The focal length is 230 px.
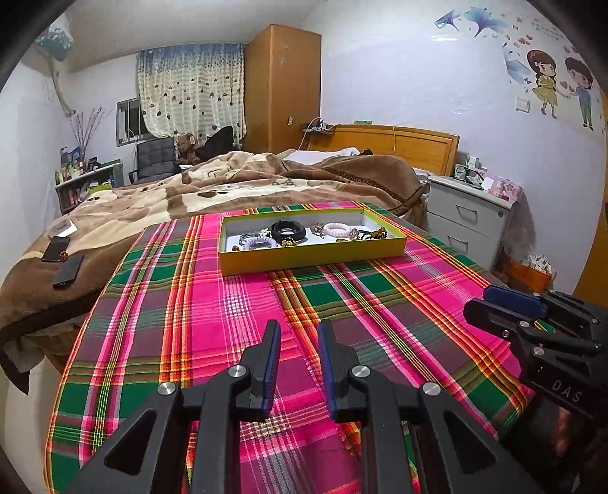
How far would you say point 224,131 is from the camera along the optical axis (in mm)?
2277

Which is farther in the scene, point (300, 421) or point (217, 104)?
point (217, 104)

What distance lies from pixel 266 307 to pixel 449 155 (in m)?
1.383

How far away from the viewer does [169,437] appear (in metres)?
0.045

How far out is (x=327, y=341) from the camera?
0.329ft

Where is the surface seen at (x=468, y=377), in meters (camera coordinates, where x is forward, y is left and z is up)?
(0.154, -0.152, -0.101)

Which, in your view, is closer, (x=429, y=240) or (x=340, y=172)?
(x=429, y=240)

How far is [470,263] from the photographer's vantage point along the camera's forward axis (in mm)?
340

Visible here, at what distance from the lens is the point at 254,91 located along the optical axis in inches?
75.61

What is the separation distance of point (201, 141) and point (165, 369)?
278.9cm

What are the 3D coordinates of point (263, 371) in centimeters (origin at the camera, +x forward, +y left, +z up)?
(7.9, 1.4, -3.9)

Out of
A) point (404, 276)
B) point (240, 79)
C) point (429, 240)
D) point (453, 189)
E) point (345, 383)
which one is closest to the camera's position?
point (345, 383)

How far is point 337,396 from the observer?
70 mm

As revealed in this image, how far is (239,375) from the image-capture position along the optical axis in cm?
7.5

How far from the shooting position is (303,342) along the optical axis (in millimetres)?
203

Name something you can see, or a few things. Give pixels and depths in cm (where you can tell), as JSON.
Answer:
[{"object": "desk", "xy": [235, 304], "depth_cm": 24.6}, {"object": "yellow tray", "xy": [311, 258], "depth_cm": 31.4}, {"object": "small ring", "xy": [341, 240]}, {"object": "jewelry", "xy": [288, 235]}]

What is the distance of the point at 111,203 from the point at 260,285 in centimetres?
103.4

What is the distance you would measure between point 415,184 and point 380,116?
3.121 feet
